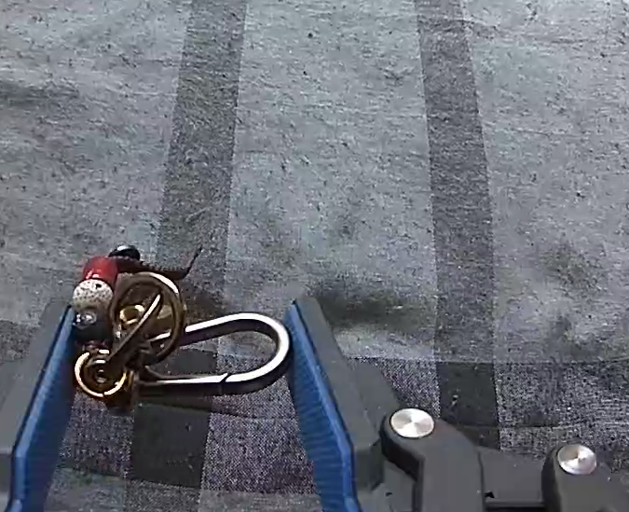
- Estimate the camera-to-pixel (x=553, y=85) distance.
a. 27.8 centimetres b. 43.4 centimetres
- a
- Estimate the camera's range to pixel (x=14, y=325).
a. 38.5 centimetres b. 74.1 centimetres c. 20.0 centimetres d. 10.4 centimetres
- c
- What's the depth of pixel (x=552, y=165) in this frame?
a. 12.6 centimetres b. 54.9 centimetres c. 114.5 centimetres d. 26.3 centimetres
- d
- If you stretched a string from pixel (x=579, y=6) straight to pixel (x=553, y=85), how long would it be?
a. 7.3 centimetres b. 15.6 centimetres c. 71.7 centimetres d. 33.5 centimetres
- a
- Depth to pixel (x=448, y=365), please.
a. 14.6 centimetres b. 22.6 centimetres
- b
